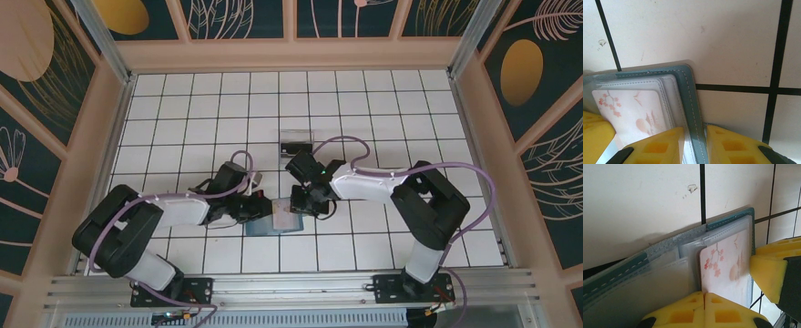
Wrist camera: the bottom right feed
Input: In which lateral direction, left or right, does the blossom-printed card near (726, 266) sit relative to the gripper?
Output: right
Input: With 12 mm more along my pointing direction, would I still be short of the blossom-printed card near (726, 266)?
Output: yes
